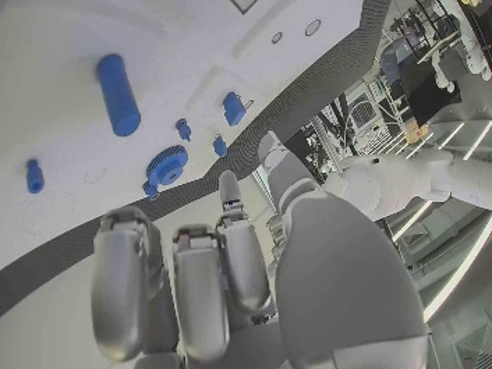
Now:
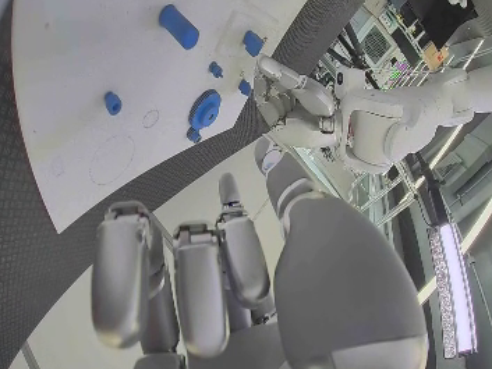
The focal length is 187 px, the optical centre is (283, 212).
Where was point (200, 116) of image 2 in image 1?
[159, 173]
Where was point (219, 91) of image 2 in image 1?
[187, 148]
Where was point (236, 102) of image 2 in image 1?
[206, 161]
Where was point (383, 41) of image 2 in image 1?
[370, 109]
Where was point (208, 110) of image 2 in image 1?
[170, 169]
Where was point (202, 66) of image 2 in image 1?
[167, 121]
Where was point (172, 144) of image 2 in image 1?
[123, 195]
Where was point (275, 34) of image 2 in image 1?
[263, 97]
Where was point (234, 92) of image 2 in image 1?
[205, 151]
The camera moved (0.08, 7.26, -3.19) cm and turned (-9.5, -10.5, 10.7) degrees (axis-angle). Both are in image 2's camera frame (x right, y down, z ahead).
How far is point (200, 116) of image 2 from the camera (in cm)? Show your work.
Match in image 1: (159, 173)
Lens distortion: too large to triangulate
Depth by eye ≈ 25.9 cm
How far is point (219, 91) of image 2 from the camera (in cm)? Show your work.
Match in image 1: (187, 148)
Lens distortion: too large to triangulate
Depth by eye ≈ 28.3 cm
